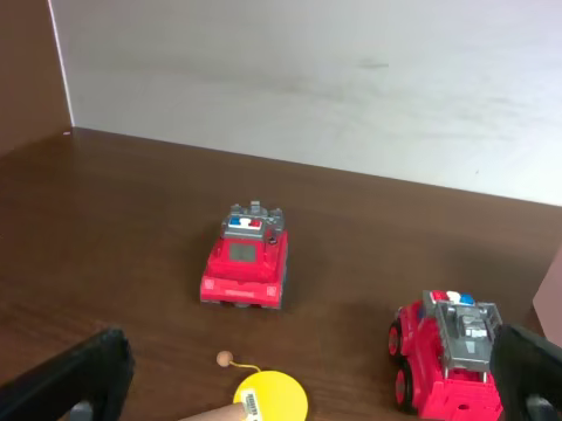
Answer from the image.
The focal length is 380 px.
What's the distance to pixel <152, 29> from the camera position? Answer: 24.0 in
What's the distance between pixel <68, 74> and pixel <266, 291>? Answer: 23.2 in
Find the depth of pixel <393, 165>. Answer: 23.7 in
